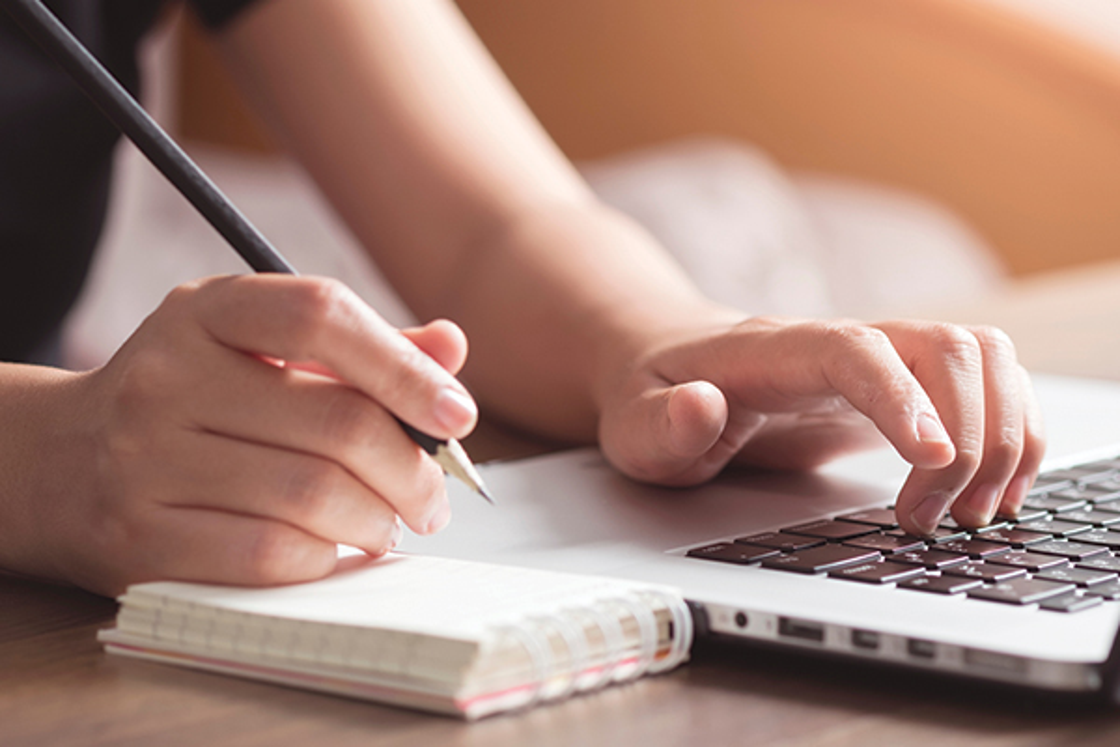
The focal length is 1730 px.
- Judging true size rather than image size, which is larger, the keyboard key near 820,559 or the notepad?
Options: the keyboard key | the notepad
- the notepad
